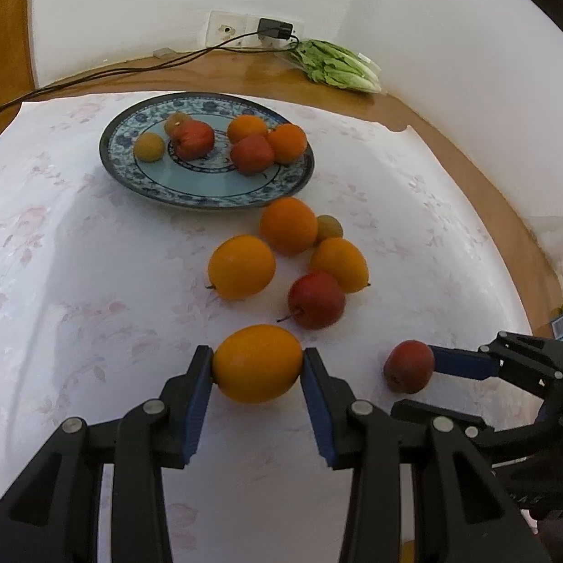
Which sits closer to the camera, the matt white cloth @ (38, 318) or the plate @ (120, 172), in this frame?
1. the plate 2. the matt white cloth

2

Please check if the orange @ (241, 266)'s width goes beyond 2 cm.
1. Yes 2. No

1

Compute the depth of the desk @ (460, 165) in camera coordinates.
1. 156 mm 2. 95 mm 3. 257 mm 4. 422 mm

4

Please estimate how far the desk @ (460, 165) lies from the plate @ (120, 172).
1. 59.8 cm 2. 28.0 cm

1

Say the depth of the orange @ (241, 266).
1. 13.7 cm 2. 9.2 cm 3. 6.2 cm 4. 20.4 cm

1

